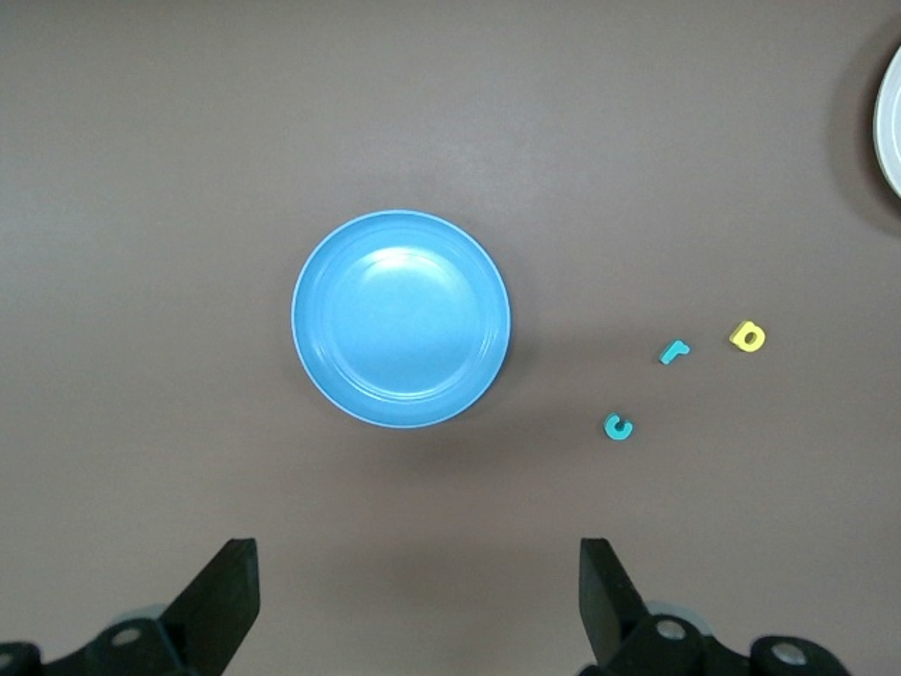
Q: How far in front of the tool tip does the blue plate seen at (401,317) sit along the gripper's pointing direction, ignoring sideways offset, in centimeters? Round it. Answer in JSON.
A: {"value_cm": 35}
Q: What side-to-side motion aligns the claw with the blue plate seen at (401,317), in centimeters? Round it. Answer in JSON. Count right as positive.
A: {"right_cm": -4}
